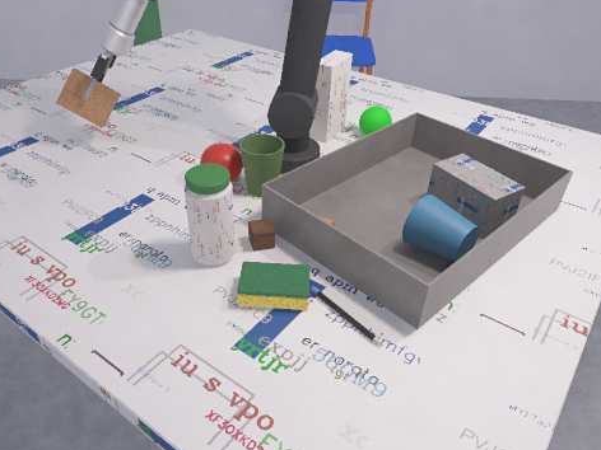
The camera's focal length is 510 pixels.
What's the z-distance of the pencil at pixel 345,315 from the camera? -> 65.1 cm.
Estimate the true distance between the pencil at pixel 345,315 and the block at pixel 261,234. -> 17.9 cm.
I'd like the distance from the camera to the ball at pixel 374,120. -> 102.1 cm.
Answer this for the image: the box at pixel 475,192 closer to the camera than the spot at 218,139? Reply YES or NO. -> YES.
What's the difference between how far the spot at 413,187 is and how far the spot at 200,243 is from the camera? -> 21.6 cm.
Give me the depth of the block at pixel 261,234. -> 74.2 cm.
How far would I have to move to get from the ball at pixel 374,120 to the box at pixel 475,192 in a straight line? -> 31.0 cm.
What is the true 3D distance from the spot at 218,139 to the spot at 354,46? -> 187.2 cm.
